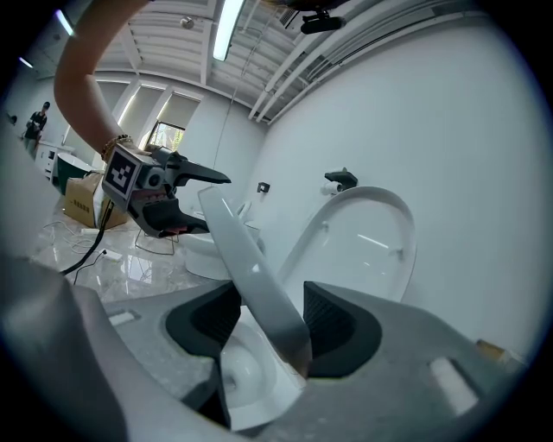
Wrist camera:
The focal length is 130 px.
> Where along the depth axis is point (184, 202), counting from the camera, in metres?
2.189m
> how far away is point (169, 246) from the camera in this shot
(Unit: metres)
1.155m
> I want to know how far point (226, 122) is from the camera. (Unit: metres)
2.119m
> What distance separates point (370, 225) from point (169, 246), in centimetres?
163.8cm
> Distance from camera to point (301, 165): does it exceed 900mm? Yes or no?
yes
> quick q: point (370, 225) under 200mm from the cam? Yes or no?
no
